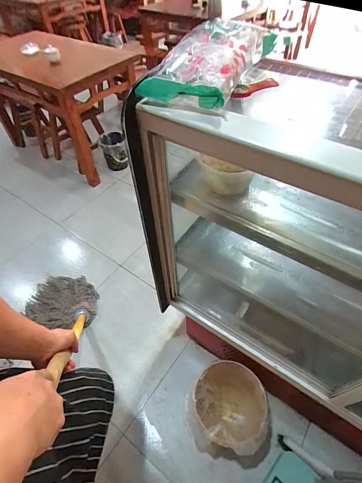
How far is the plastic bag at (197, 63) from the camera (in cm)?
48.6
